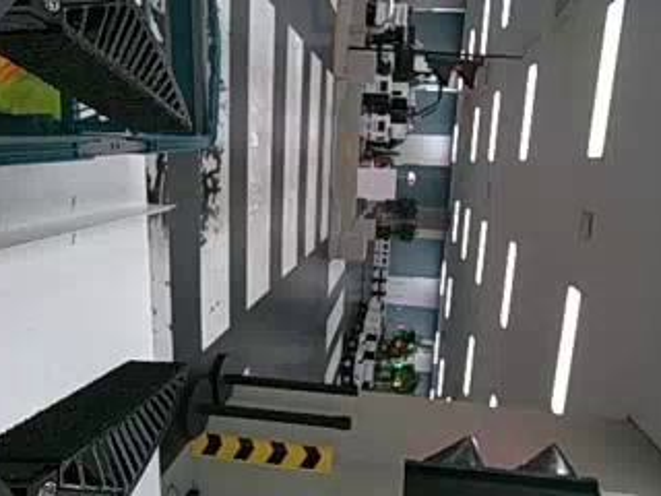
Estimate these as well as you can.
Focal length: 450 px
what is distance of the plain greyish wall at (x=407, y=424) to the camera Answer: 2.80 m
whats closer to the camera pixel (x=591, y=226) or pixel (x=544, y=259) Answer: pixel (x=591, y=226)
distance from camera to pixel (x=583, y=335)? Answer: 3.70 m
